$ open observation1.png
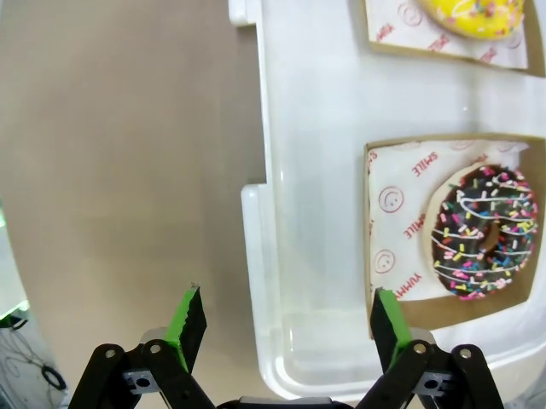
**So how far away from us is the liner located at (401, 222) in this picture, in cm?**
20.3cm

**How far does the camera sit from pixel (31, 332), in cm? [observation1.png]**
139.0cm

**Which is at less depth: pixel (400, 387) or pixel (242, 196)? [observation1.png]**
pixel (400, 387)

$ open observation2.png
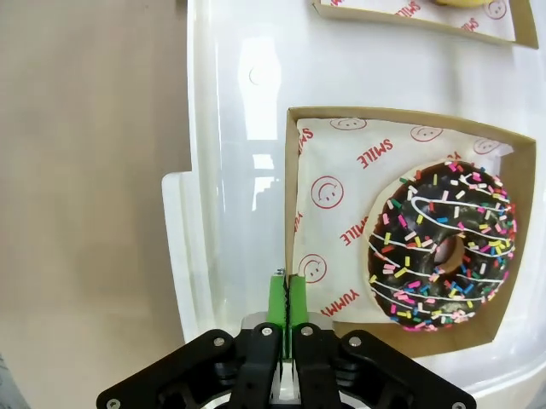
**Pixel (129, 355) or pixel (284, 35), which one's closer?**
pixel (284, 35)

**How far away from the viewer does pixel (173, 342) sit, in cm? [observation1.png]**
10.6cm

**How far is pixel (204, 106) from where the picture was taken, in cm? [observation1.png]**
19.5cm

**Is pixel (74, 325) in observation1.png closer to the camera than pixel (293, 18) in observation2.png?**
no

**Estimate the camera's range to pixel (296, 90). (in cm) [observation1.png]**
18.4cm

